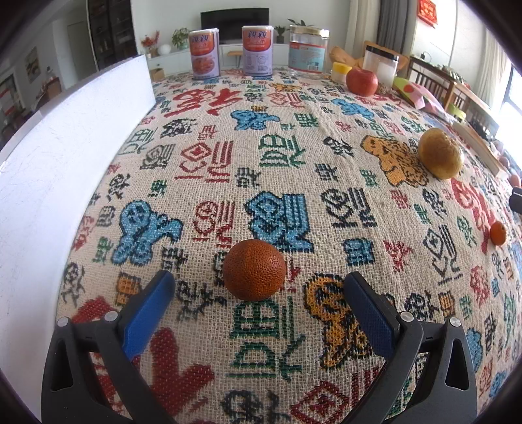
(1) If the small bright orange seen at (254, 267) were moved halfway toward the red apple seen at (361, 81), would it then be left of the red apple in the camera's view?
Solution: yes
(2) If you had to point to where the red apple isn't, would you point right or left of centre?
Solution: left
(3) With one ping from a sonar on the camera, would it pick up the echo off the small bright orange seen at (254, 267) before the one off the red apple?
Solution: yes
